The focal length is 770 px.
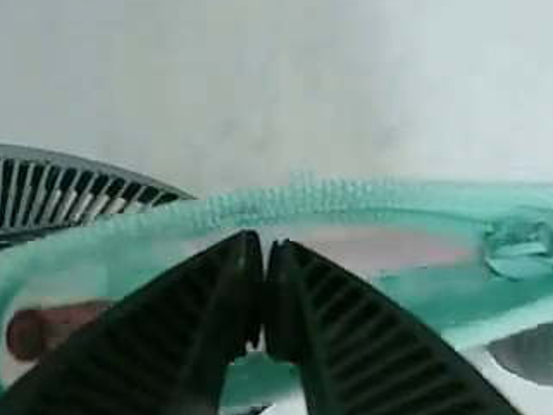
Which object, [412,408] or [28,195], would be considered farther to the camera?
[28,195]

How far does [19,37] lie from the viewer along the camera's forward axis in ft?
1.06

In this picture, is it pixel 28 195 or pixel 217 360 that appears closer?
pixel 217 360

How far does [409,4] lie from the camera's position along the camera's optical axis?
334 mm

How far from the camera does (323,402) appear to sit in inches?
3.97

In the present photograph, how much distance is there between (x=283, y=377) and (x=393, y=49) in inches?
8.86

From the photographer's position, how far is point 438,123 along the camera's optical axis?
329 millimetres

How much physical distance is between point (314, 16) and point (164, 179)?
96 mm

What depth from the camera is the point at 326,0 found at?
1.092 feet

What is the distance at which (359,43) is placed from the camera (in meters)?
0.33

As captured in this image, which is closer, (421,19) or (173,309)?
(173,309)

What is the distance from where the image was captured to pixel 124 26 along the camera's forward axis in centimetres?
32.7

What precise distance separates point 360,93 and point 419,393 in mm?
244

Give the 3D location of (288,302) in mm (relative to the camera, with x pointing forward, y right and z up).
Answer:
(122, 2, -15)

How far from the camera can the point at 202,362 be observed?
10.8cm

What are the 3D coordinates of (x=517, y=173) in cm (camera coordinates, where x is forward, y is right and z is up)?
(32.8, 10.3, 1.5)
